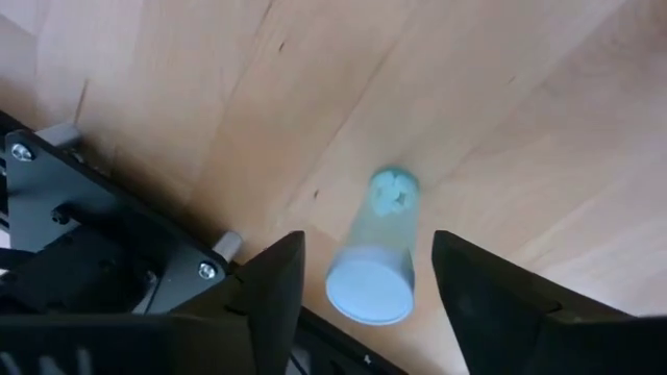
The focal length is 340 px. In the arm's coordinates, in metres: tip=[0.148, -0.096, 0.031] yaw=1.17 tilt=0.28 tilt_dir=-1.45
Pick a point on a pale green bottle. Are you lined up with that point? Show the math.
Pale green bottle: pixel (376, 250)
Spot straight below the gripper: (367, 249)
Gap right in the image ≈ 0.003 m
Gap up in the image ≈ 0.005 m
Image right, in the arm's axes = (cos(yaw), sin(yaw)) = (cos(1.17), sin(1.17)) = (0.390, 0.921)
Image up, in the arm's axes = (-sin(yaw), cos(yaw)) = (-0.921, 0.390)
Move = gap right · image right + gap up · image up = 0.003 · (0.390, 0.921) + 0.005 · (-0.921, 0.390) = (-0.003, 0.005) m
New position = tip + move = (0.148, -0.096) + (-0.003, 0.005) = (0.145, -0.091) m
Distance to move = √((-0.003)² + 0.005²) = 0.006 m
Lined up (within 0.02 m)? 0.006 < 0.02, so yes
